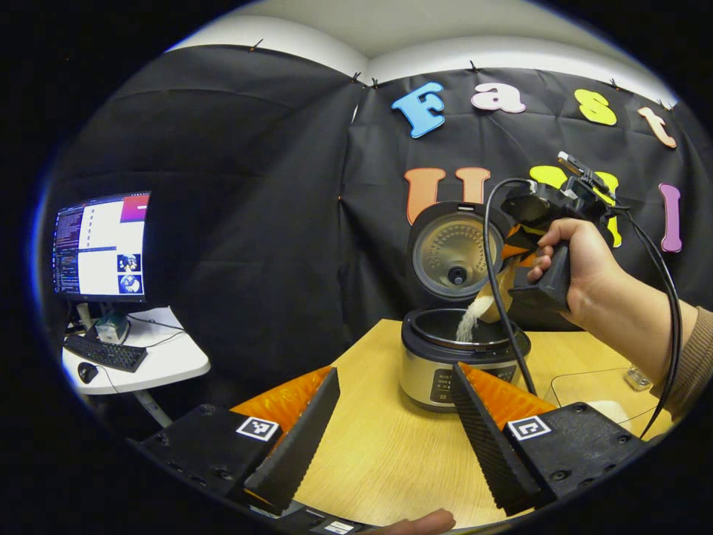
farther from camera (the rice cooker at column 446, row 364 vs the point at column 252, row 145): the point at column 252, row 145
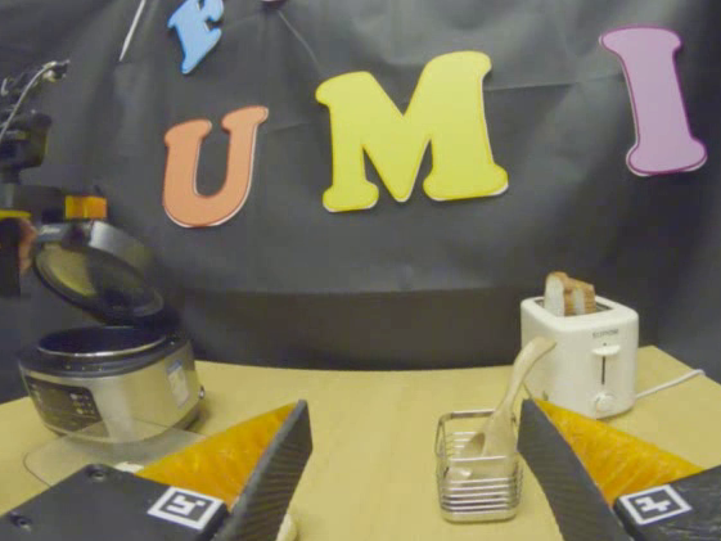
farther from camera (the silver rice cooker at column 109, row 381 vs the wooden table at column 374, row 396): the wooden table
